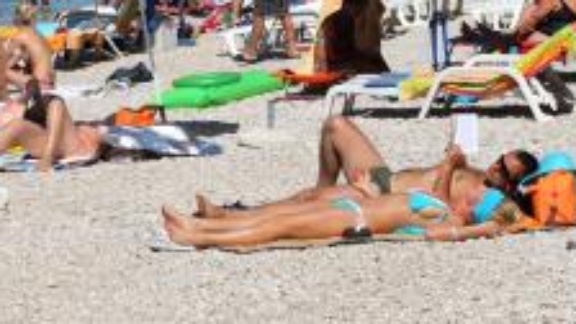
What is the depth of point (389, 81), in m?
9.938
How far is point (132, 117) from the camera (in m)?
10.391
